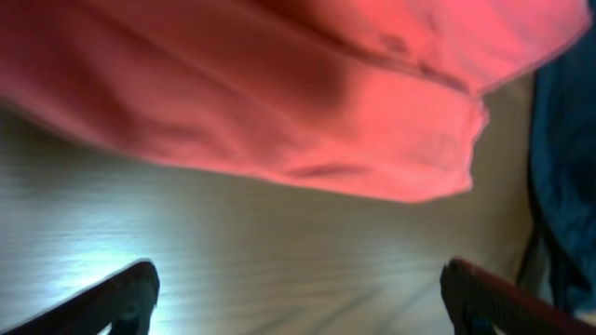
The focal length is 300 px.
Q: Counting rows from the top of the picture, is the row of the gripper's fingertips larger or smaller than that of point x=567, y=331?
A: Smaller
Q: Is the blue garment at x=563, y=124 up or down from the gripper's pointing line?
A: down
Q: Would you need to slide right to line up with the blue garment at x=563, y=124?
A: Yes
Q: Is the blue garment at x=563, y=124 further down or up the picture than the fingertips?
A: Up
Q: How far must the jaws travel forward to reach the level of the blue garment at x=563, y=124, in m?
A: 0.271
